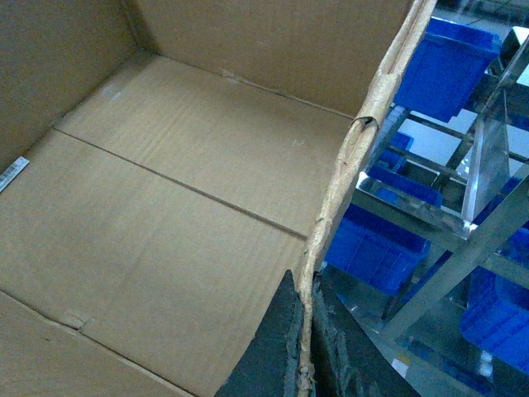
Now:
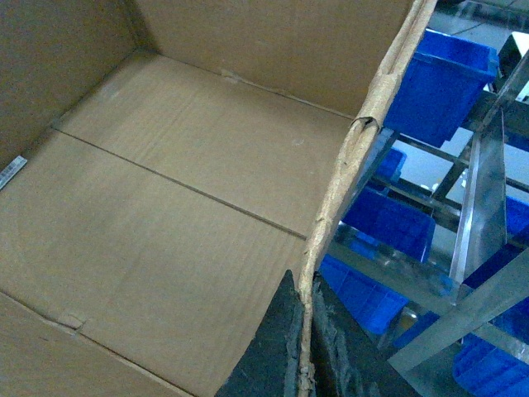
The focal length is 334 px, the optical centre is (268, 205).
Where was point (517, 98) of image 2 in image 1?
[517, 81]
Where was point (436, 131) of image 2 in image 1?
[444, 106]
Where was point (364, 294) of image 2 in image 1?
[378, 256]
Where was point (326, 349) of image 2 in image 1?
on the gripper
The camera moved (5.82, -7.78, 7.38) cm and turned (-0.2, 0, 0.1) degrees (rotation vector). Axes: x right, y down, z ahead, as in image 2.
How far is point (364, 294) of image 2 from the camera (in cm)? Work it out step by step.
Match in image 1: (378, 256)
Lens distortion: small
Corrected for the turn = (378, 256) rotated by (0.2, 0, -0.1) degrees = (378, 255)
Shift in y = 255 - 294 = -39 px
Pixels from centre = 255 - 205 = 50 px
Depth = (focal length * move down - pixels from centre * move ahead) / shift = (334 * (-7.78) - 50 * 7.38) / (-39) = (-2598.52 - 369) / (-39) = -2967.52 / (-39) = 76.1 cm
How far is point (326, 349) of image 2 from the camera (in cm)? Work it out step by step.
Match in image 1: it moves with the camera, so can't triangulate
Depth ≈ 7.3 cm
